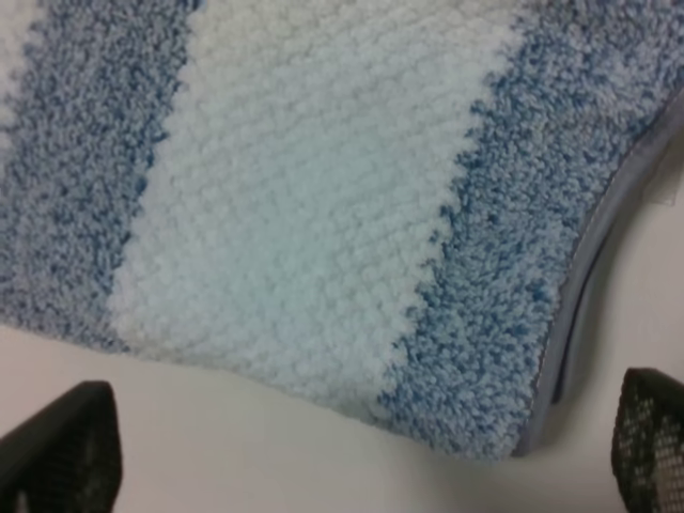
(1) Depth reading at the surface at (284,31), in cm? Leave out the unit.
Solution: 19.4
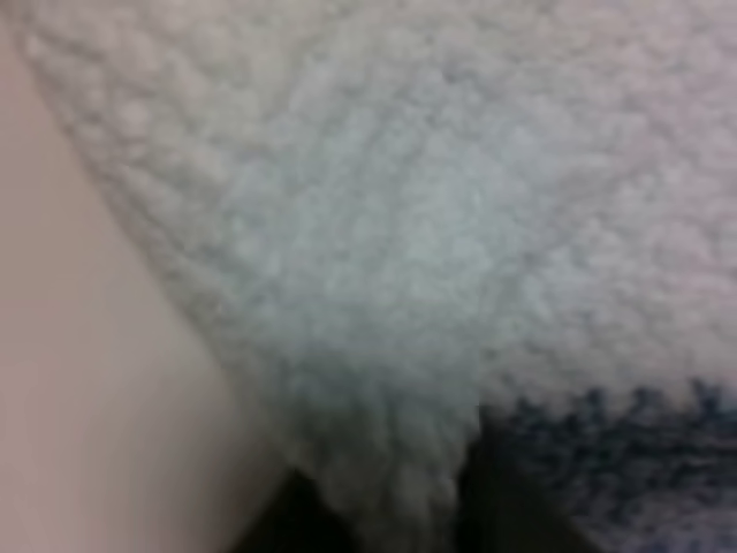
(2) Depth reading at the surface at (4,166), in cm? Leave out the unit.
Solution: 9.7
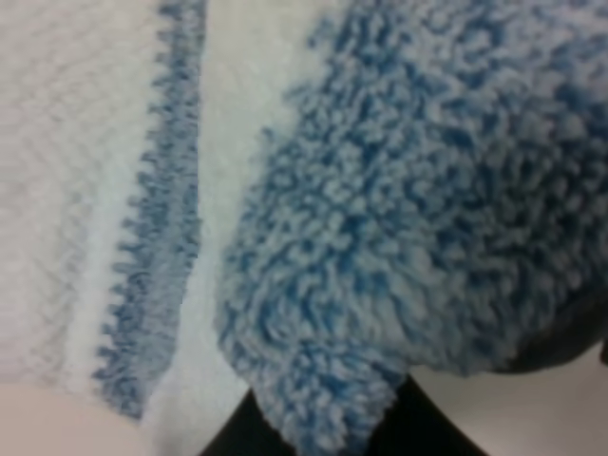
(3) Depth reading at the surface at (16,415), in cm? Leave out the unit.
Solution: 25.0
